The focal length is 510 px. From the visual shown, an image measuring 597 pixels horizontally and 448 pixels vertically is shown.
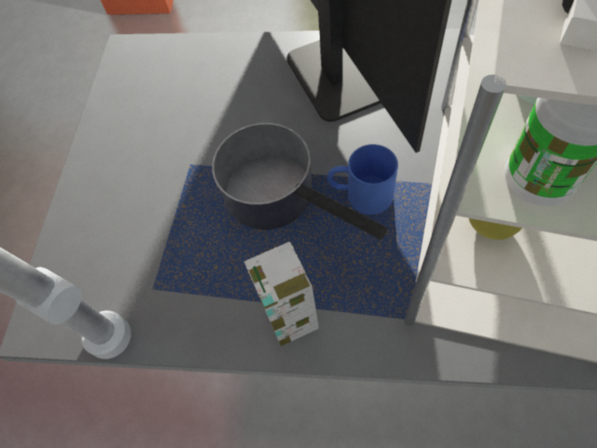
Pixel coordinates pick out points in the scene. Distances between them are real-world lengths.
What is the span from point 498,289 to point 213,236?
0.496m

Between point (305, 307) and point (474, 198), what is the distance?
30.0 cm

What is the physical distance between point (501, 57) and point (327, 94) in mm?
704

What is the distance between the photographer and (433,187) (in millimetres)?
917

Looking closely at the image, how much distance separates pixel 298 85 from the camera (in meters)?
1.072

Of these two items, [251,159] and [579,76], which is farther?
[251,159]

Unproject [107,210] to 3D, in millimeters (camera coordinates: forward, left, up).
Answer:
(962, 363, 26)

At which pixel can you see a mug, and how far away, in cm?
(372, 171), 92.9 cm

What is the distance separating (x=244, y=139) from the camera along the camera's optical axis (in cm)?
92.9

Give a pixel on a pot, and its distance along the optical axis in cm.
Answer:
(272, 175), 96.2 cm

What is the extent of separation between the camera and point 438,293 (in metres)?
0.821

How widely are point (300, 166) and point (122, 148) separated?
0.371 metres

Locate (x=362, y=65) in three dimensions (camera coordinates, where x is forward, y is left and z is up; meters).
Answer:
(0.919, -0.116, 0.288)

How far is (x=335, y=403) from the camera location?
166.0 cm

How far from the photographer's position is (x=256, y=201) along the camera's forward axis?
0.938 meters

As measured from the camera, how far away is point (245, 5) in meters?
2.631

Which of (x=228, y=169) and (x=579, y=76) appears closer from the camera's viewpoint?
(x=579, y=76)

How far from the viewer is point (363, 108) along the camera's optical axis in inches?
40.12

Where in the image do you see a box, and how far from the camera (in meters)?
[284, 292], 0.649 meters

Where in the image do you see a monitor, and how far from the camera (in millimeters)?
(380,54), 823 millimeters

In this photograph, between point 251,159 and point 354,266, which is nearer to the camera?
point 354,266
